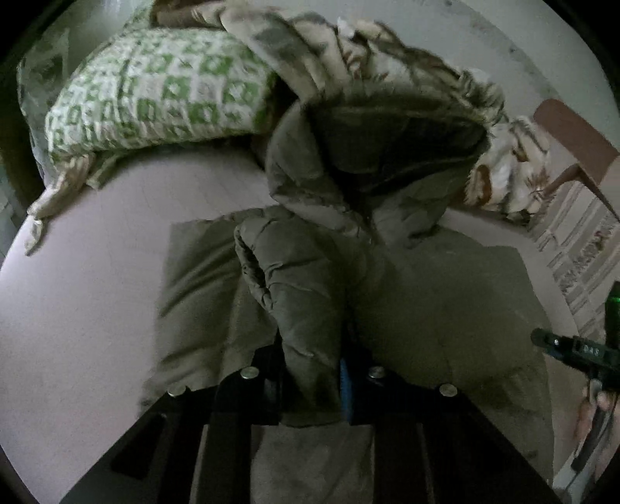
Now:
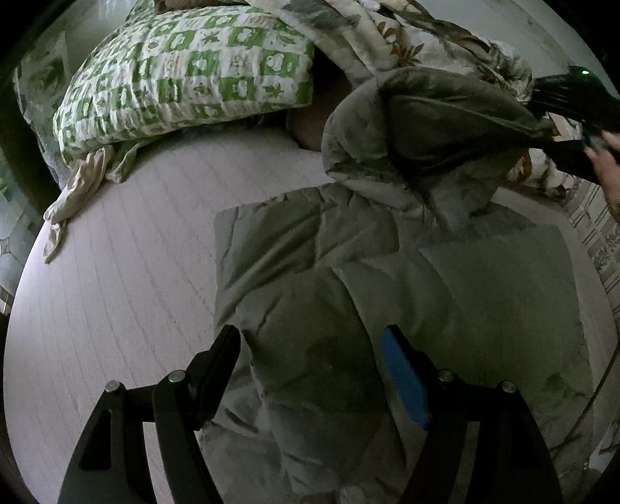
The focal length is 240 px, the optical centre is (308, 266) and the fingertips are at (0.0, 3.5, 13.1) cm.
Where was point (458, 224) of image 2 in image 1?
[396, 244]
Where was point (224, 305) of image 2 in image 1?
[163, 305]
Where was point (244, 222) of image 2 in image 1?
[188, 234]
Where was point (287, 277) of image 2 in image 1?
[215, 284]
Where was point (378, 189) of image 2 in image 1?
[316, 212]
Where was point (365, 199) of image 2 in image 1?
[304, 221]
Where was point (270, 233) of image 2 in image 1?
[208, 245]
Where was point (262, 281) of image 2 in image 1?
[193, 287]
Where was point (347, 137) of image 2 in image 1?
[285, 160]
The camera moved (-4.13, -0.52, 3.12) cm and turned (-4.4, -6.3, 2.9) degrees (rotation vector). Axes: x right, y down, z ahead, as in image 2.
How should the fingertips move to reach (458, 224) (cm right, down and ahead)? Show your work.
In image 1: (396, 244)
Lens distortion: too large to triangulate
Estimated depth ≈ 25.6 cm
Right of the camera ≈ 18.9 cm
Down from the camera ≈ -5.3 cm
Offset = (right, down, depth) - fingertips = (18.9, -5.3, 25.6) - (0.0, 3.5, 13.1) = (18.9, -8.8, 12.5) cm
Between the fingers? no
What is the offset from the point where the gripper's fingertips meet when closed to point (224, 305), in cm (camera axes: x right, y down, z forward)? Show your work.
In image 1: (163, 305)
Lens distortion: too large to triangulate
Estimated depth ≈ 15.2 cm
Right of the camera ≈ -5.6 cm
Down from the camera ≈ 2.6 cm
Offset = (right, down, depth) - fingertips = (-5.6, 2.6, 15.2) - (0.0, 3.5, 13.1) = (-5.6, -0.9, 2.1) cm
Between the fingers? no
